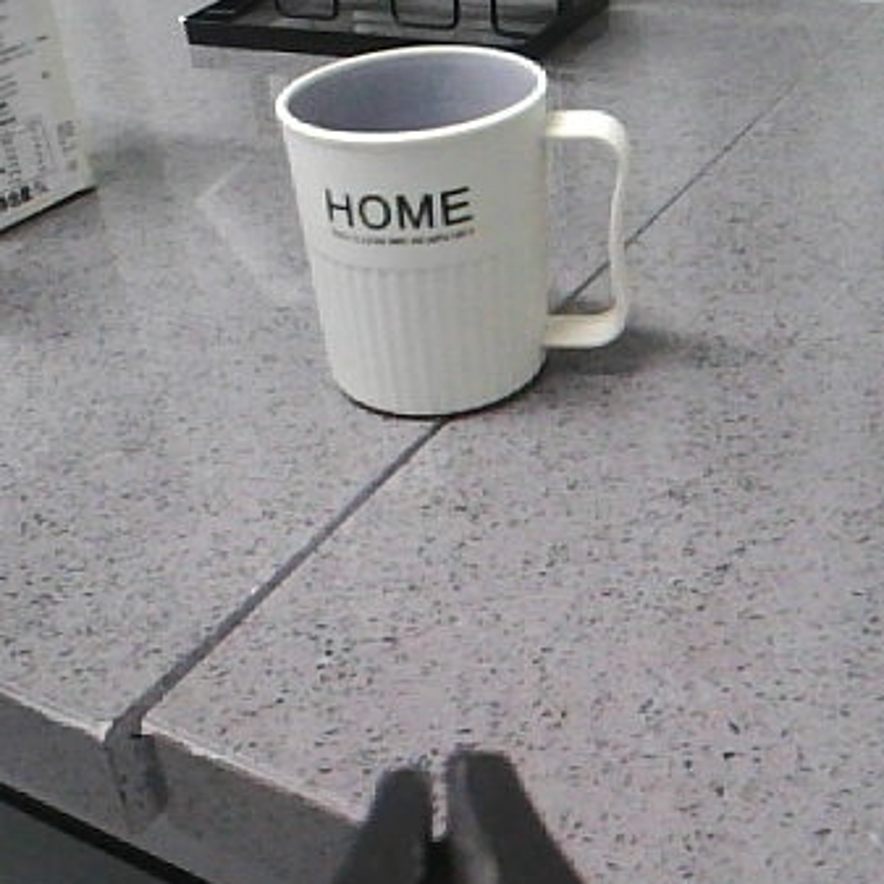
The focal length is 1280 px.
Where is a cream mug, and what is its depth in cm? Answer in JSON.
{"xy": [415, 145], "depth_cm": 34.4}
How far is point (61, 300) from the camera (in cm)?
52.0
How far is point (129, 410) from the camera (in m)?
0.432
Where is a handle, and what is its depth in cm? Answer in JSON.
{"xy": [565, 329], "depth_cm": 41.5}
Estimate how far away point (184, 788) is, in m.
0.308
